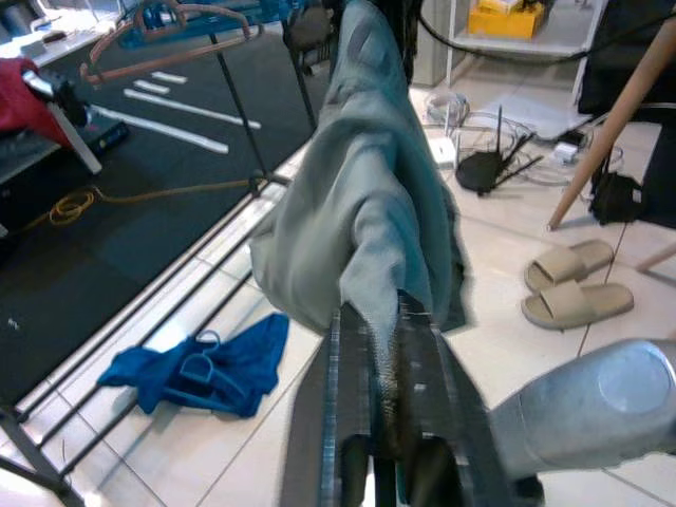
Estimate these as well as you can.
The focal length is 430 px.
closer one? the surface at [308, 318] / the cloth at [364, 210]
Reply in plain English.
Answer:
For the surface at [308, 318] versus the cloth at [364, 210], closer to the camera is the cloth at [364, 210].
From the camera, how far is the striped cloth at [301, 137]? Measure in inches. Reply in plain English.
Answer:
I can't find the striped cloth in this picture.
